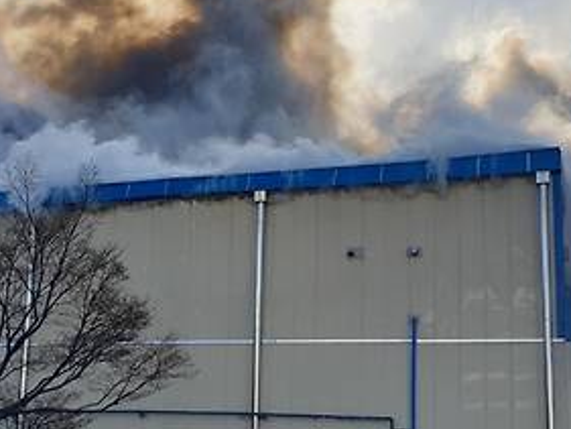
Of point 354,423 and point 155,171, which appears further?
point 155,171

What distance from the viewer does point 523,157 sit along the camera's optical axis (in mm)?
20953

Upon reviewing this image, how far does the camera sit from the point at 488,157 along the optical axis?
69.4 ft

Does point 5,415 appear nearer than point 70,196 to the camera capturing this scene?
Yes

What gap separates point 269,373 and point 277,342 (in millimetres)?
596

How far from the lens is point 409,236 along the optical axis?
70.0 ft

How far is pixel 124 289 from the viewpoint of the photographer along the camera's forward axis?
73.3 ft

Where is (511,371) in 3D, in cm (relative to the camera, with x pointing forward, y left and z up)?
(2001, -387, -271)

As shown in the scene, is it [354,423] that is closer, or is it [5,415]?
[5,415]

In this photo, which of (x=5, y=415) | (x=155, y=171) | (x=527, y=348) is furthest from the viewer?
(x=155, y=171)

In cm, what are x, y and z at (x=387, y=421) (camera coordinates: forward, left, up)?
(2030, -179, -368)

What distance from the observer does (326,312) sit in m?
21.3

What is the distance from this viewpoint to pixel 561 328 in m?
19.9

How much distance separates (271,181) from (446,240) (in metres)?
3.54

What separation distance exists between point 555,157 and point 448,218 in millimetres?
2134

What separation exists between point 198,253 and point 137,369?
524 centimetres

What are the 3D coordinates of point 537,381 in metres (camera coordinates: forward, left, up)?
(19.79, -4.27, -2.85)

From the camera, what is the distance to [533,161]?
68.5 feet

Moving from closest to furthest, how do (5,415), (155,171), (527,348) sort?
(5,415)
(527,348)
(155,171)

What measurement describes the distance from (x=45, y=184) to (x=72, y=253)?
15.8 ft

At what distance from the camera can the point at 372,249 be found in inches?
844

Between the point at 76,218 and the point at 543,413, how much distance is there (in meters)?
8.53

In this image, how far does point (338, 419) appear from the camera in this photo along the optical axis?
20.5 metres
